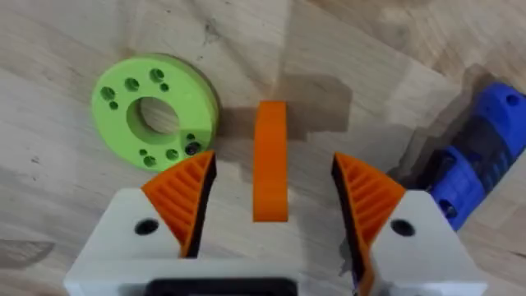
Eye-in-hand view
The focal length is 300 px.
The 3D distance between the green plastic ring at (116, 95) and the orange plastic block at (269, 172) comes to 4.8 inches.
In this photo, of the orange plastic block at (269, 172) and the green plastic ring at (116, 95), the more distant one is the green plastic ring.
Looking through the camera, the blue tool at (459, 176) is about 8.3 inches away.
